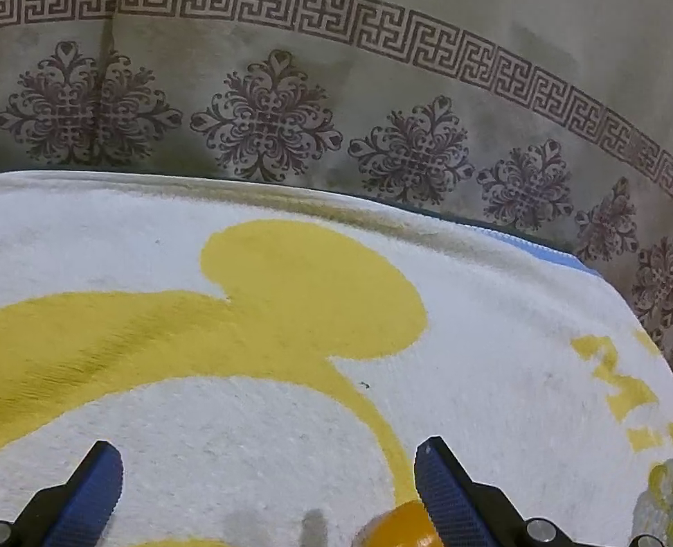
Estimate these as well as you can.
farther from camera: the towel seen at [204, 398] than the spot at pixel [259, 147]? Return a boolean. -> False
Does the patterned curtain seen at [273, 80] lie beyond 71 cm of the camera? Return a boolean. -> False
How far back from the lens is the spot at pixel [198, 385] in cm? Tell me briefly. -> About 18.9 cm from the camera.
What is the depth value of the spot at pixel [37, 119] in cm? Tell me briefly. -> That's 30.9 cm.
Tell me how far into the scene the spot at pixel [270, 314] sits, measured from the camera. (Unit: cm) Tell me briefly. -> Maybe 24.1 cm.
Quick one: depth of the spot at pixel [492, 531] in cm? Tell me briefly. -> The camera is 7.2 cm from the spot at pixel [492, 531].
Give me the depth of the spot at pixel [620, 247]. (Unit: cm) Tell me briefly. -> Estimated at 52.3 cm.
